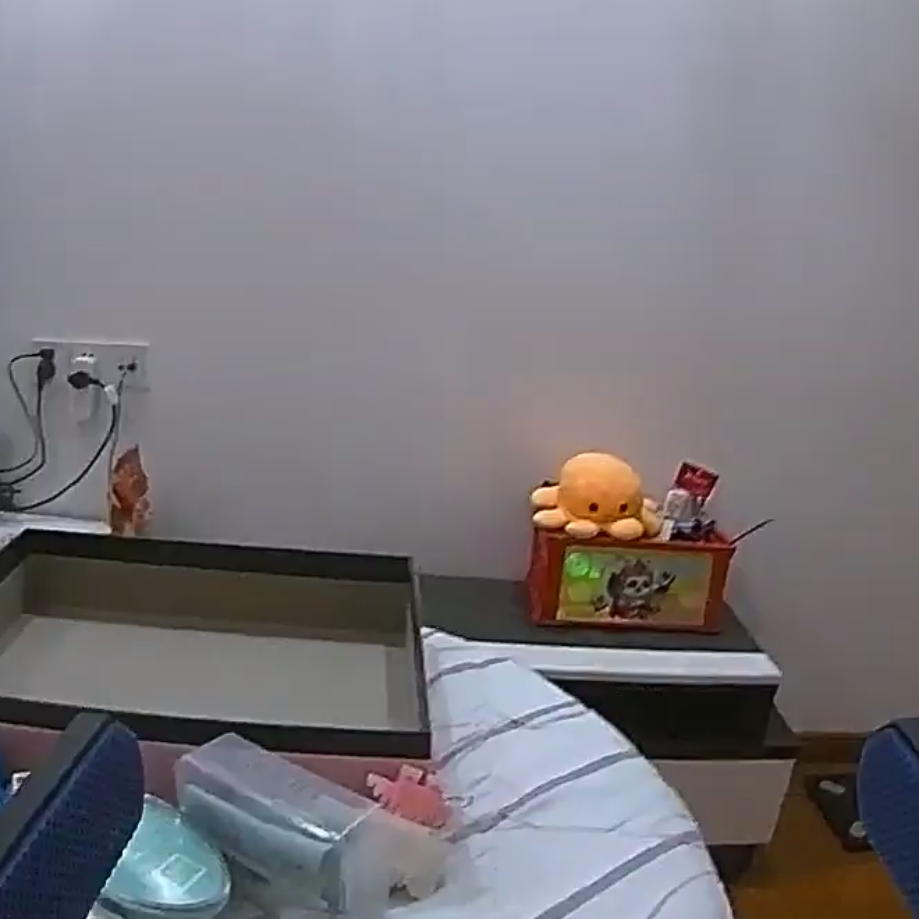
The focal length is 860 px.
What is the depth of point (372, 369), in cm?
151.0
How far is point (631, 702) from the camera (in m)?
1.29
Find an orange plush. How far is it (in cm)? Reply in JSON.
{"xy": [599, 499], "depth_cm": 137.9}
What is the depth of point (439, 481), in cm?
156.3
